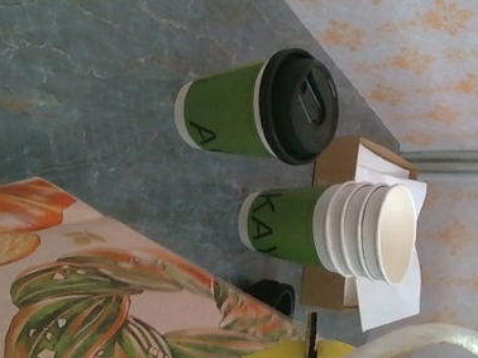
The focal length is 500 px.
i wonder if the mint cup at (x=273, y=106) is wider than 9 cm No
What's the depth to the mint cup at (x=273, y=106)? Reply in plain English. 35.2 cm or so.
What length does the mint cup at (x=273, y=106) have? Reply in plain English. Roughly 13.6 cm at its longest.
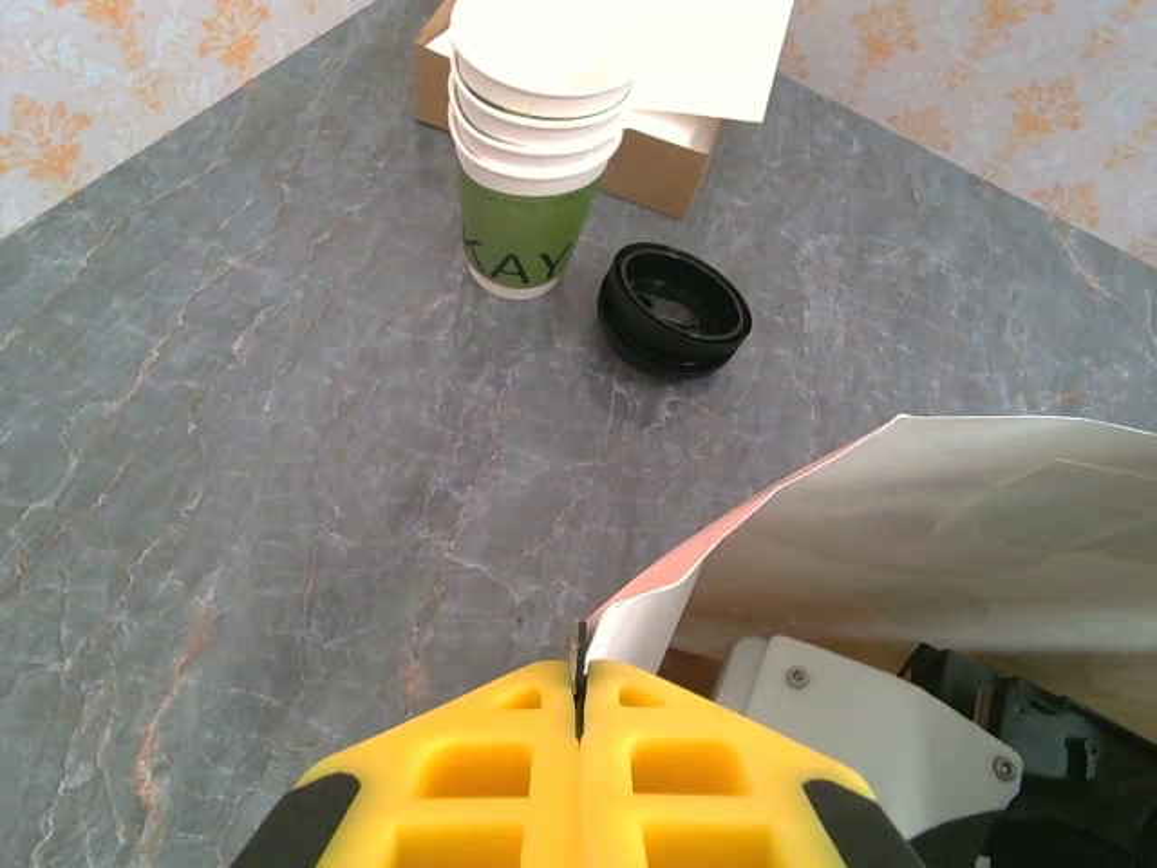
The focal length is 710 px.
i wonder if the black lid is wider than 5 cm Yes
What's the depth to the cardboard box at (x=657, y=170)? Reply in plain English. 46.7 cm or so.
